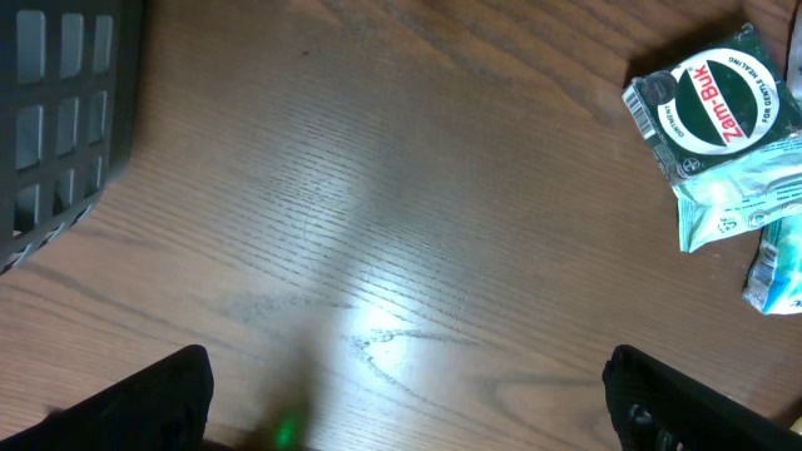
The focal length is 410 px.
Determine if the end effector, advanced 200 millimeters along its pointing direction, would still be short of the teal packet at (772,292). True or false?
false

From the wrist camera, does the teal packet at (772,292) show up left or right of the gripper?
right

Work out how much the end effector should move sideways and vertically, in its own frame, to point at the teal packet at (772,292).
right by 242 millimeters, down by 83 millimeters

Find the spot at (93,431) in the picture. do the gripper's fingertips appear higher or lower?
higher

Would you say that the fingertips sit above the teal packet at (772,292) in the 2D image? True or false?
false

